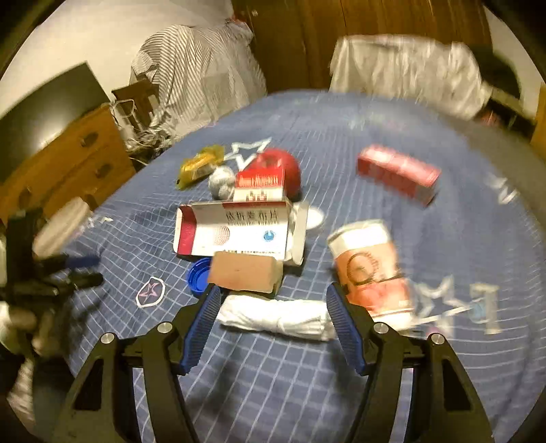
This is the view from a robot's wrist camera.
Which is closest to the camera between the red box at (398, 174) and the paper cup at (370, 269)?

paper cup

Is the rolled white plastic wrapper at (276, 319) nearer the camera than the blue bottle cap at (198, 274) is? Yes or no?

Yes.

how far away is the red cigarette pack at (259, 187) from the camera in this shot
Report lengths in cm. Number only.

22.8

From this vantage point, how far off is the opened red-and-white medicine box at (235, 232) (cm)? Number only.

20.6

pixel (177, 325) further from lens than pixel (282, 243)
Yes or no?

No.

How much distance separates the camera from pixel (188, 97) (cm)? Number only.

112.3

